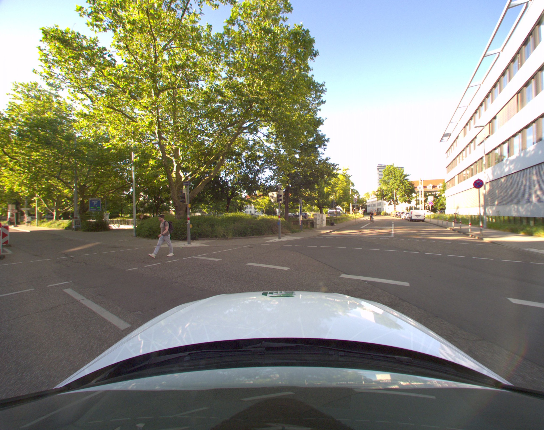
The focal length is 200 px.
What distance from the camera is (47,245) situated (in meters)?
11.9

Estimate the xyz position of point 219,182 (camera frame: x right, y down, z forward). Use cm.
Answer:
(-698, -381, 2524)

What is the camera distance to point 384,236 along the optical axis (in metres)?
12.8

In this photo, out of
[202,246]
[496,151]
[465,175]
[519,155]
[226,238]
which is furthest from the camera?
[465,175]

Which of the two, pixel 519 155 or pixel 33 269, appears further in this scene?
pixel 519 155

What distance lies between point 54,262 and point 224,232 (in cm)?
754

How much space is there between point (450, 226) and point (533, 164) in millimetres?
7482

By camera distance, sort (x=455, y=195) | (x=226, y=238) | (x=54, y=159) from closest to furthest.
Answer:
(x=226, y=238), (x=54, y=159), (x=455, y=195)

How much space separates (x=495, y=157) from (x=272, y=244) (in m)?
31.5

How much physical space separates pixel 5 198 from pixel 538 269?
236 ft

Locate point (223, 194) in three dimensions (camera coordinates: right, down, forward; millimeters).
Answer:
(-6633, -2455, 25861)

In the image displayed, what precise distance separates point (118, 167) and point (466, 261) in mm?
27436

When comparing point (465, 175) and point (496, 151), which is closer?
point (496, 151)

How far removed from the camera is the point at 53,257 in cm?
848

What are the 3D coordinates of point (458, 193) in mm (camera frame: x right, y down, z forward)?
(37564, -4131, 41899)

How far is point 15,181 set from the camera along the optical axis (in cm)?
3059

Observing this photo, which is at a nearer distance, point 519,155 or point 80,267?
point 80,267

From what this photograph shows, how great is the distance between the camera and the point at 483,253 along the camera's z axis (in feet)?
25.2

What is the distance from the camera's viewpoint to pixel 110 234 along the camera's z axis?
18.6 metres

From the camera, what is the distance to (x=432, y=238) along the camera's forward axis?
12099 mm

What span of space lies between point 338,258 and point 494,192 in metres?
30.8

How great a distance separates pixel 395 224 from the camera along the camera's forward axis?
24.2 metres

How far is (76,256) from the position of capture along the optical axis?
846cm
